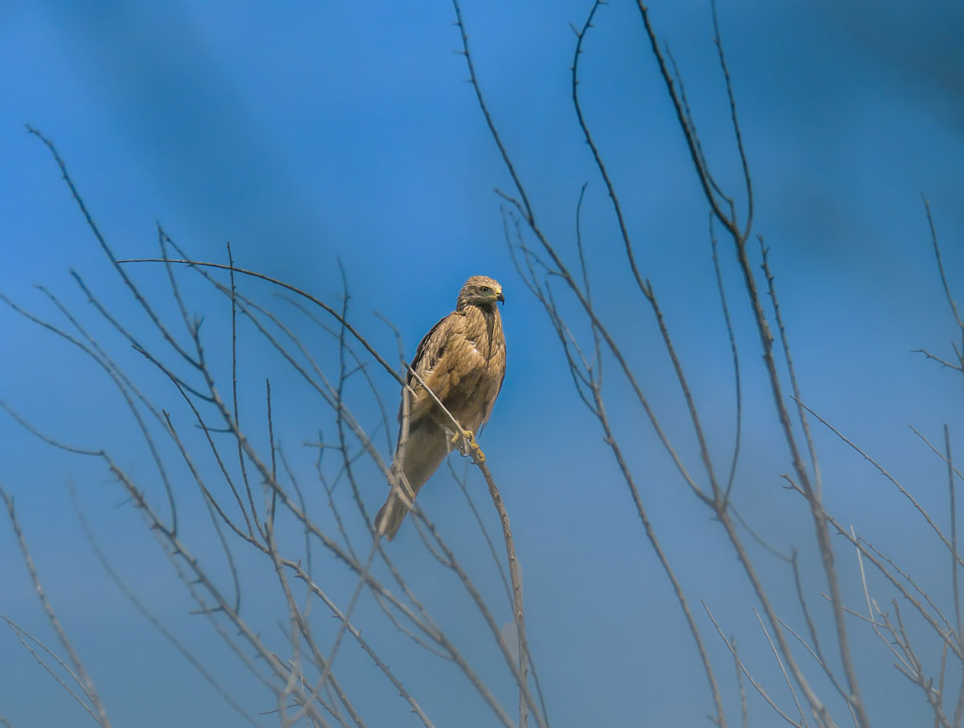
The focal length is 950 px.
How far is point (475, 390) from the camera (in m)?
1.65
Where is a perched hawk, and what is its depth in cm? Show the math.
Location: (454, 386)
Edge pixels: (386, 536), (495, 281)
Size in pixels = √((495 - 386)² + (536 - 281)²) = 277 px
Real size ≈ 48.0 cm
Distance = focal length × real size / size in pixels = 950 × 48.0 / 277 = 164.6 cm
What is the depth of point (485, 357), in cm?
163.5
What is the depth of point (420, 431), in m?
1.64
